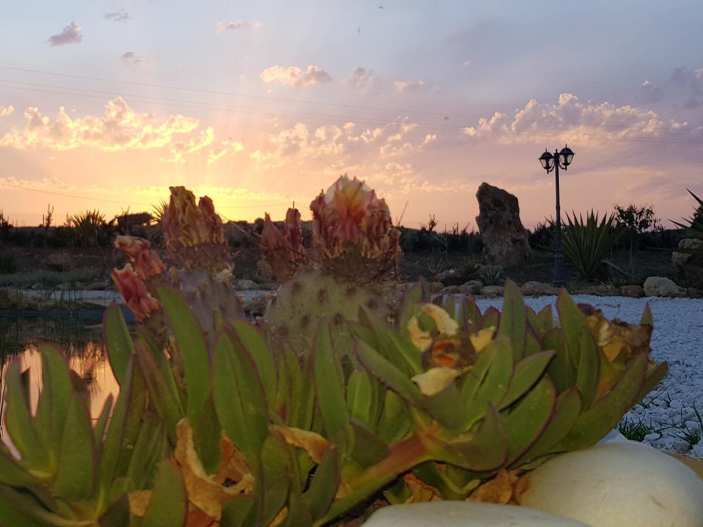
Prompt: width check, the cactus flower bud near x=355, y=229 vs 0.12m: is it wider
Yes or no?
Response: No

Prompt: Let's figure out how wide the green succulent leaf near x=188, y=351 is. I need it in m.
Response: 0.015m

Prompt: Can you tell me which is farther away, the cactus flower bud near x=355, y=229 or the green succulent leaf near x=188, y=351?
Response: The cactus flower bud

